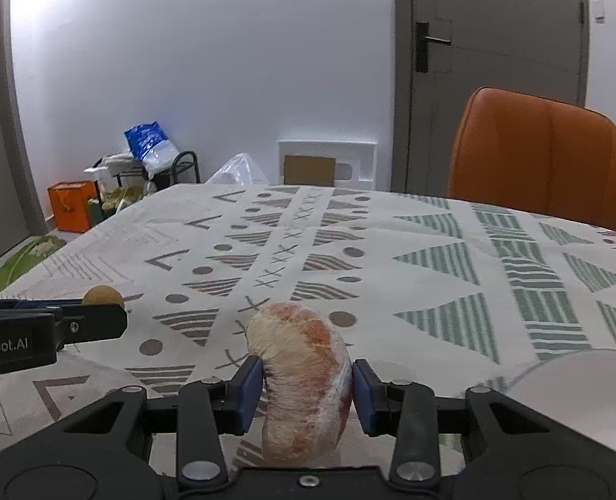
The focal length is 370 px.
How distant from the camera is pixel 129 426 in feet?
0.216

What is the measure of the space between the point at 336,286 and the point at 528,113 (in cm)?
59.6

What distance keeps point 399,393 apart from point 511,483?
4.9 cm

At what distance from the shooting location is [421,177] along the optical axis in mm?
1579

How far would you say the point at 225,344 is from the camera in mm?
228

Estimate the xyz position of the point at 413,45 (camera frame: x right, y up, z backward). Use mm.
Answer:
(438, 870, -1321)

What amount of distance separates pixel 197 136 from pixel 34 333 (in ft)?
6.052

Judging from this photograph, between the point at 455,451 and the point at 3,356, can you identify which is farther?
the point at 455,451

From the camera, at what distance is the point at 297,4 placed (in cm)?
135.3

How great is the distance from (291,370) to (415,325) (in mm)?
133

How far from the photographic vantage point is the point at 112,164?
1761 mm

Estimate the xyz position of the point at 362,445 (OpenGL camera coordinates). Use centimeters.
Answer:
(2.7, -9.5, -15.9)

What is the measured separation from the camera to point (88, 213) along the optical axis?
1986mm

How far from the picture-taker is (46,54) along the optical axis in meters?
1.716

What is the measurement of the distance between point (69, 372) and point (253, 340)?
0.153m

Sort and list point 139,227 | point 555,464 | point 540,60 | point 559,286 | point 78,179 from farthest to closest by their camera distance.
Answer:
point 78,179, point 540,60, point 139,227, point 559,286, point 555,464

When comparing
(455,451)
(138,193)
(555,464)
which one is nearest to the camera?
(555,464)

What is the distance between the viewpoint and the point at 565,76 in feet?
3.812

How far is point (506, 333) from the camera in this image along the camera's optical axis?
222 millimetres

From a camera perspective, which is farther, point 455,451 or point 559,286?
point 559,286

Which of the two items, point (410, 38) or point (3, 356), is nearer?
point (3, 356)

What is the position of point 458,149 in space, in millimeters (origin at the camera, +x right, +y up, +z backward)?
(255, 175, -572)

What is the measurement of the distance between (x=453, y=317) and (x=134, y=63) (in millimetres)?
2064
